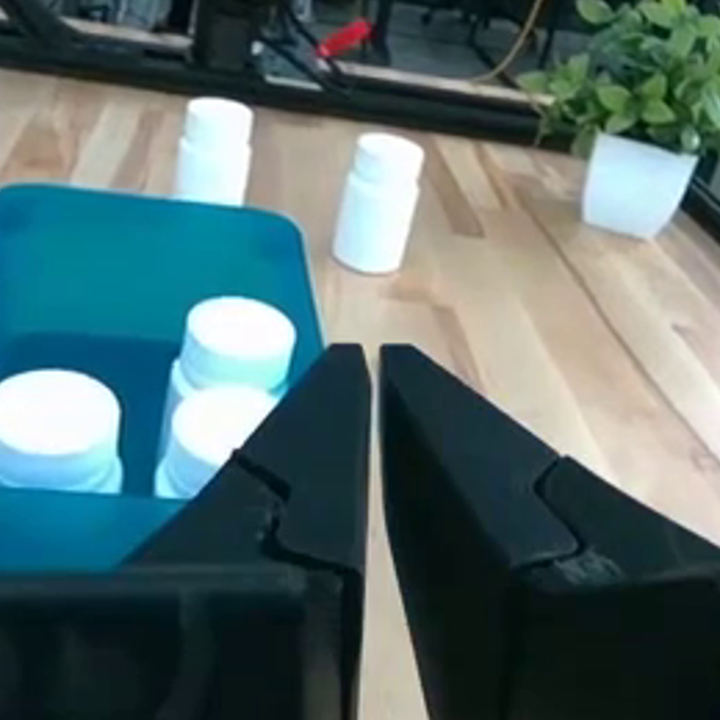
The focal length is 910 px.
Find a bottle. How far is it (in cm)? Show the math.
Location: (380, 192)
Endpoints: (364, 273), (391, 137)
Size in the image = sqrt((391 - 364)^2 + (273 - 137)^2) = 139 px
Physical size ≈ 7.6 cm
Depth = focal length * physical size / size in the image = 910 * 7.6 / 139 = 49.8 cm
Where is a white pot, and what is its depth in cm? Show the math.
Location: (638, 175)
Endpoints: (588, 177), (679, 200)
Size in the image = sqrt((679 - 588)^2 + (200 - 177)^2) = 94 px
Physical size ≈ 6.0 cm
Depth = focal length * physical size / size in the image = 910 * 6.0 / 94 = 58.1 cm
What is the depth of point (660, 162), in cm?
57.4
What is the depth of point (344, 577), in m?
0.06
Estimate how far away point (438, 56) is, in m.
3.51
